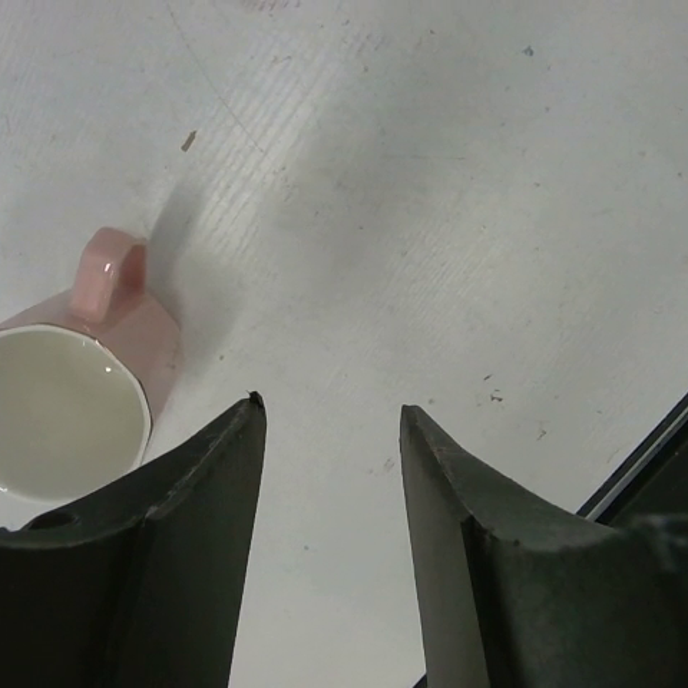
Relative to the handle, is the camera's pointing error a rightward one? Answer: yes
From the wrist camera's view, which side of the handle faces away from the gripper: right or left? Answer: left
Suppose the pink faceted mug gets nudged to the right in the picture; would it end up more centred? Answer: yes
